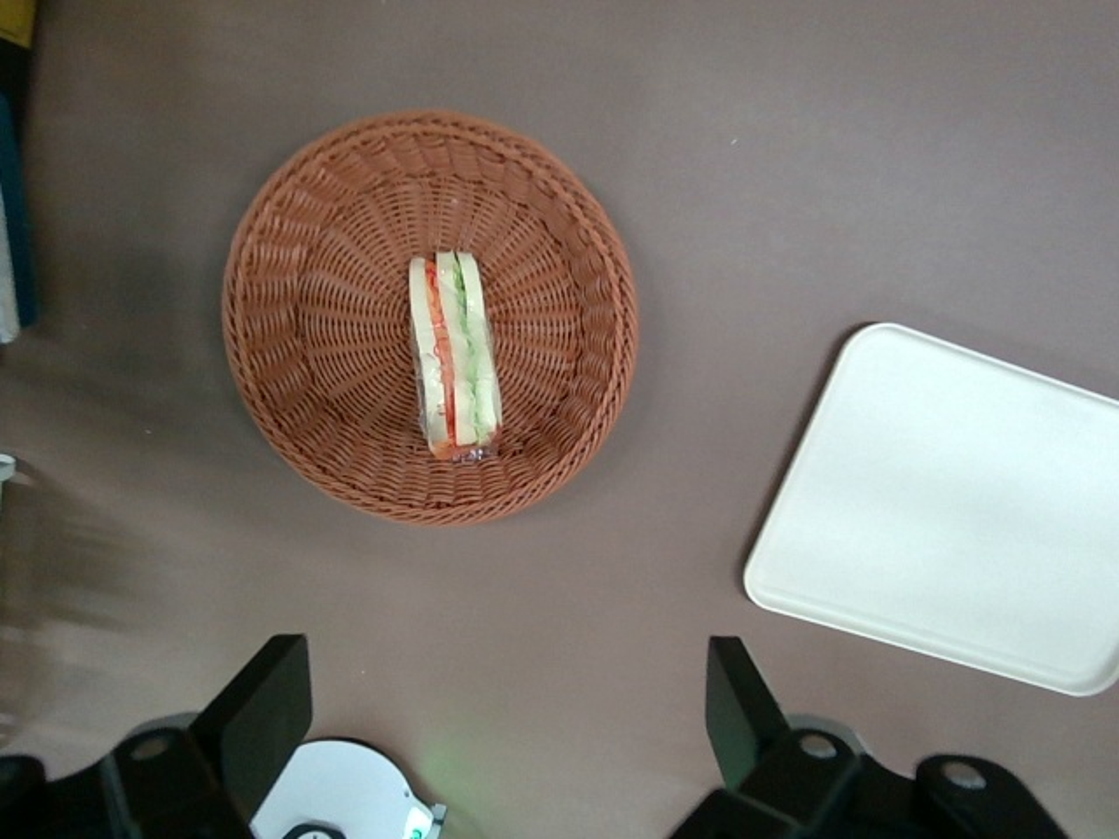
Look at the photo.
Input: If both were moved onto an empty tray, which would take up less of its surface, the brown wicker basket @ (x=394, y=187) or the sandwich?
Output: The sandwich.
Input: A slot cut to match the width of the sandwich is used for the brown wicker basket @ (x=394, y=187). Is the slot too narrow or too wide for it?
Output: Too narrow.
